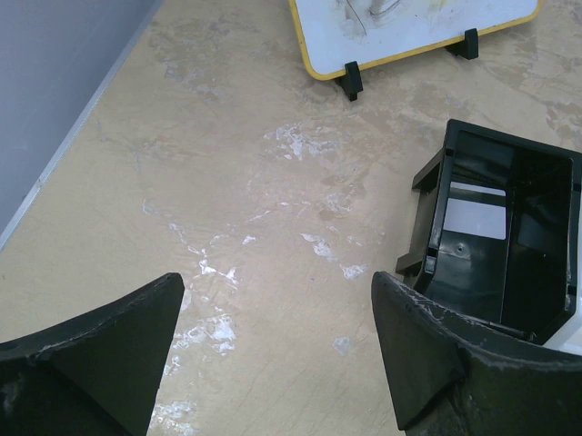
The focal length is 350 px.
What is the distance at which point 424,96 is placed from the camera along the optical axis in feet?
1.326

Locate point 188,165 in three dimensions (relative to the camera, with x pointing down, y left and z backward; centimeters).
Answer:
(-5.8, 11.2, -37.1)

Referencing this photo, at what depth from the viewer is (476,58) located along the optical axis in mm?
421

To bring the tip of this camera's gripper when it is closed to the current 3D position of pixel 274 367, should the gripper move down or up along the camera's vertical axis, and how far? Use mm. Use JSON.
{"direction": "down", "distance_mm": 108}

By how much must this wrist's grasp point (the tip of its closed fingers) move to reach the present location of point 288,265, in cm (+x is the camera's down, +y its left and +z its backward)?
(1.9, -0.2, -19.8)

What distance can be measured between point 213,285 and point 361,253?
14.8 centimetres

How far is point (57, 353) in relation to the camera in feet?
0.225

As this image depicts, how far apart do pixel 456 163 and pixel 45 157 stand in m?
0.424

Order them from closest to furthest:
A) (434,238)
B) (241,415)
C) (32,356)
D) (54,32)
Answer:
(32,356)
(434,238)
(241,415)
(54,32)

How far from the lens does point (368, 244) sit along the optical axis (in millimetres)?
354

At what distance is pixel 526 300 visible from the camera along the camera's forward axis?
31.2cm

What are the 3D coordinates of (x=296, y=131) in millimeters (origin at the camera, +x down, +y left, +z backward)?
(-98, -1, -386)

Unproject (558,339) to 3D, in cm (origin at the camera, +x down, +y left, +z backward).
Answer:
(9.5, -21.1, -28.0)

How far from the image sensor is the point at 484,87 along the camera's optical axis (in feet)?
1.347

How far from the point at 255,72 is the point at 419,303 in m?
0.368

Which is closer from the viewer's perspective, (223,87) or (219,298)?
(219,298)

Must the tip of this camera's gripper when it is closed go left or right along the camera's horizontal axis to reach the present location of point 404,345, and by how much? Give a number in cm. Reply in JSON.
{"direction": "right", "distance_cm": 4.1}

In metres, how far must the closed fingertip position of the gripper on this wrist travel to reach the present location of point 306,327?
0.198

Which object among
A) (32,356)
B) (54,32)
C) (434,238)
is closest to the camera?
(32,356)

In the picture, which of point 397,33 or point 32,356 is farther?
point 397,33

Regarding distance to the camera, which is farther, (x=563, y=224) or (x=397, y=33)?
(x=397, y=33)

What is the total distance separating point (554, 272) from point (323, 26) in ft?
1.020

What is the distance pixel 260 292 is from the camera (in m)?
0.338

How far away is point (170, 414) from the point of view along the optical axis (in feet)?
1.006

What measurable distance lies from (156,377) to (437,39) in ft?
1.392

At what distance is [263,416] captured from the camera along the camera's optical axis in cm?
30.9

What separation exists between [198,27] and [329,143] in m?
0.216
